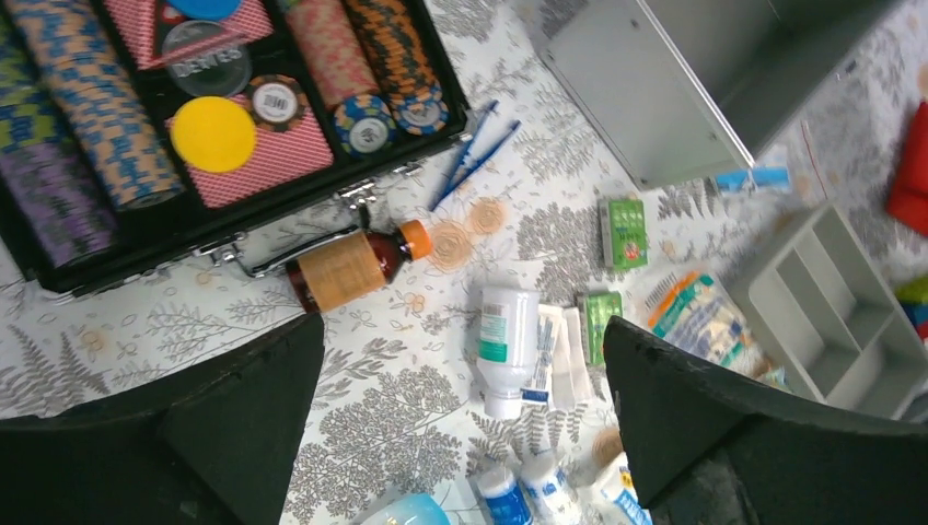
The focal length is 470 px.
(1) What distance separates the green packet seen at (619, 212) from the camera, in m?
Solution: 0.406 m
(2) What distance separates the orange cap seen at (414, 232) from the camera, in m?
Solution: 0.338 m
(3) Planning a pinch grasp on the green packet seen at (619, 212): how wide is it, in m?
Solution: 0.038 m
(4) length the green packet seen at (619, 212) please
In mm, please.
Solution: 60 mm
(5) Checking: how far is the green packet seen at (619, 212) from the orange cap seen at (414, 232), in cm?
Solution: 18.5 cm
